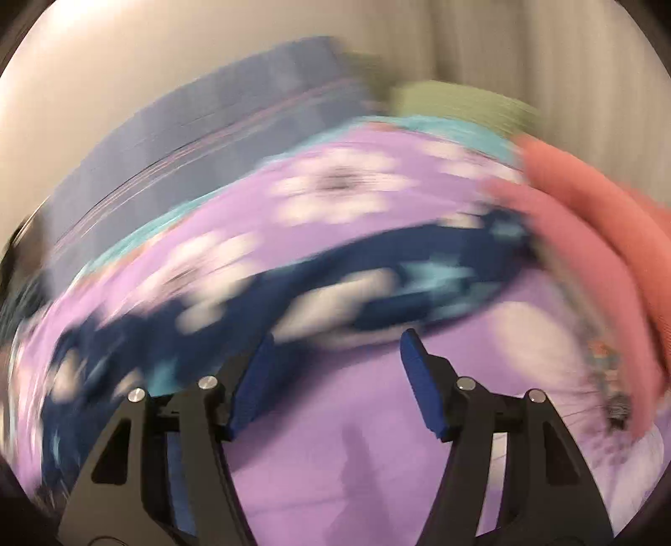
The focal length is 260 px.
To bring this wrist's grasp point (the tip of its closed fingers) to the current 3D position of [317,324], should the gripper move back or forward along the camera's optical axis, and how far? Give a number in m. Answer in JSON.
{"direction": "forward", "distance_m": 0.050}

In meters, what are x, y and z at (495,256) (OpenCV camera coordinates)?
(0.137, -0.010, 0.193)

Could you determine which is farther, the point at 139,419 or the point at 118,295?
the point at 118,295

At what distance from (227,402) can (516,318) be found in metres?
0.199

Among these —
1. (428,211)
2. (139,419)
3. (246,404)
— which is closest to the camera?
(139,419)

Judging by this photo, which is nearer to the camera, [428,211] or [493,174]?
[428,211]

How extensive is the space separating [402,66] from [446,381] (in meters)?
1.287

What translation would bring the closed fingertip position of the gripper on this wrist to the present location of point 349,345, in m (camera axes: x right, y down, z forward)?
(0.009, 0.020, 0.058)

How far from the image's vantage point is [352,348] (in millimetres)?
188

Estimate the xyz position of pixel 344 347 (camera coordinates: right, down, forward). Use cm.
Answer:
(0.6, 5.9, 18.8)

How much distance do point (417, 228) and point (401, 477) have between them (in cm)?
22.9

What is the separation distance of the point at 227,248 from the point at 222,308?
0.160 metres

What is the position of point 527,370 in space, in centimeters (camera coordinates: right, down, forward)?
(13.4, 7.2, 13.4)

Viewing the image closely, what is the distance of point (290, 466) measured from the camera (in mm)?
137

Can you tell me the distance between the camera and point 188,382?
177 mm

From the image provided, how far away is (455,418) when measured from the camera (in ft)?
0.210

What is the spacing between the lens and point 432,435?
0.130 meters

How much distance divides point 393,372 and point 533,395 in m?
0.112

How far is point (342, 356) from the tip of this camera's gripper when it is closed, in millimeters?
64

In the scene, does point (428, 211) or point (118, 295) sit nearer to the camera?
point (428, 211)

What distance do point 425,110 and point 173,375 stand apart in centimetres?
91.3

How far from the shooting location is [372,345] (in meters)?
0.186

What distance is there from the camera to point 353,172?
0.486 meters

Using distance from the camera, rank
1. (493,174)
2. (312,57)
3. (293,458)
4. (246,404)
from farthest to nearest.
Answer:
(312,57), (493,174), (293,458), (246,404)

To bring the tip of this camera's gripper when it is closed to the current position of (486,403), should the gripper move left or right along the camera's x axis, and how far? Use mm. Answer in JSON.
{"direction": "right", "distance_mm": 47}

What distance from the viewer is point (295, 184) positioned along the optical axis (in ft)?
1.614

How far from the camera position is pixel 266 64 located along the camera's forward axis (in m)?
0.738
